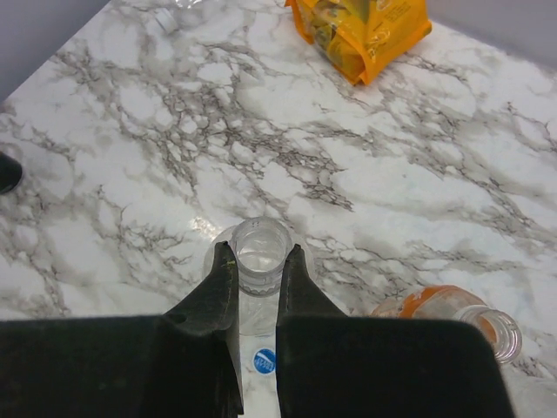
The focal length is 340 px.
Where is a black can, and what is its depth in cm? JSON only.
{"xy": [10, 169], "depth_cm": 45.8}
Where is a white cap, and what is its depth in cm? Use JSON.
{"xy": [163, 16], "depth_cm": 51.5}
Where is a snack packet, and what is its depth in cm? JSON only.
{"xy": [360, 34], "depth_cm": 43.9}
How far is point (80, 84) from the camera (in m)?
0.530
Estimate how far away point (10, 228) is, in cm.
45.6
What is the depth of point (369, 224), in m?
0.414
